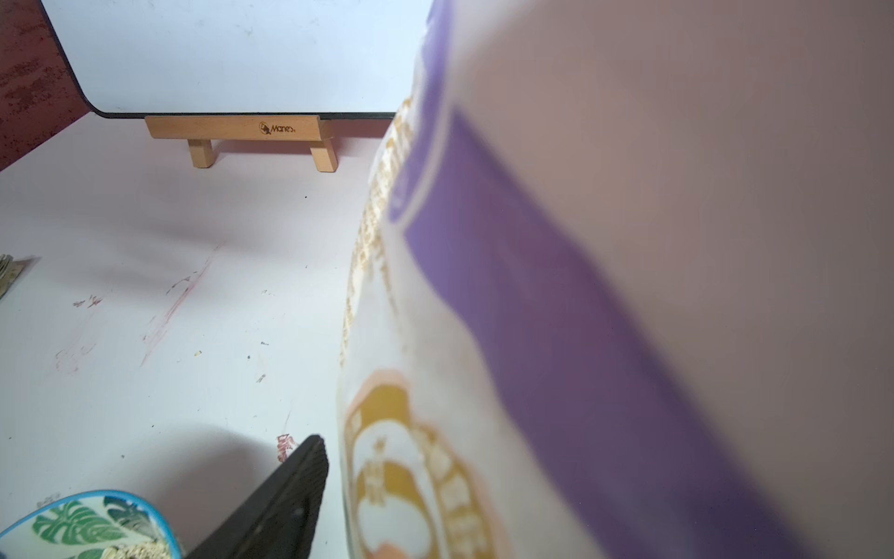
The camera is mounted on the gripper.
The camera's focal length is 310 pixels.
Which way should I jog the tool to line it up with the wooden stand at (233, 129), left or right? left
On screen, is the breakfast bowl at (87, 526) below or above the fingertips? below
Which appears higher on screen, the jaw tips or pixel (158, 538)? the jaw tips
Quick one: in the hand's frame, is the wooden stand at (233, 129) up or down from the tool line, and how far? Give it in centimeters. 7.0cm up
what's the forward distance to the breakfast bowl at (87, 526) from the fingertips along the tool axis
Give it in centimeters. about 1.5cm
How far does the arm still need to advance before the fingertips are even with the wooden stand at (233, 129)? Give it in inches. about 10.4in
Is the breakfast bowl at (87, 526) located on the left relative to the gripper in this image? yep
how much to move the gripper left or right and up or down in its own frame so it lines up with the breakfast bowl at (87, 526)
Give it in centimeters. 16.1cm left and 7.1cm down
